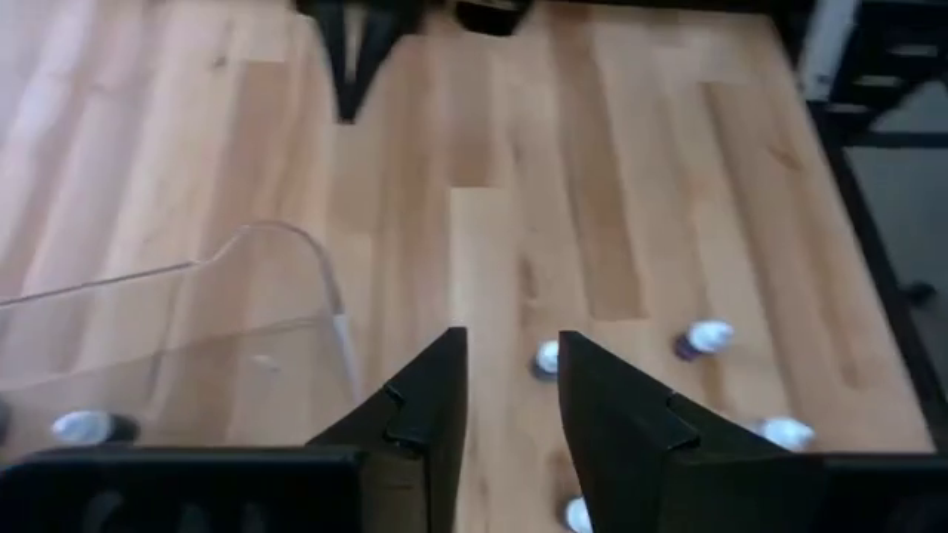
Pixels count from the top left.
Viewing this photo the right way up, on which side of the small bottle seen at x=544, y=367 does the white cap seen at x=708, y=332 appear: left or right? right
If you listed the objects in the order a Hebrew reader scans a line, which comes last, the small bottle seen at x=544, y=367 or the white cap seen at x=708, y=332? the small bottle
